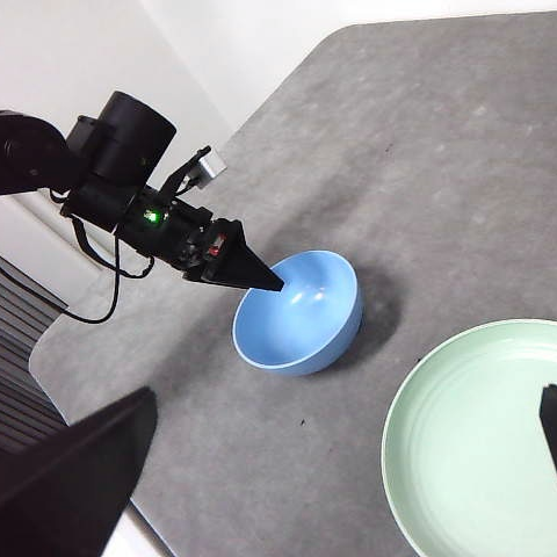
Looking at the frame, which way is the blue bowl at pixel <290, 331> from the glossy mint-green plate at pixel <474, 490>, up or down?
up
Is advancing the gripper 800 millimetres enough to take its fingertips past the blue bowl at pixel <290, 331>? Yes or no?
yes
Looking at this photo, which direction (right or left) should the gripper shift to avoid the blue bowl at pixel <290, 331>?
right
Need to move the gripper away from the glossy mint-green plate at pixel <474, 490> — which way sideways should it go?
left
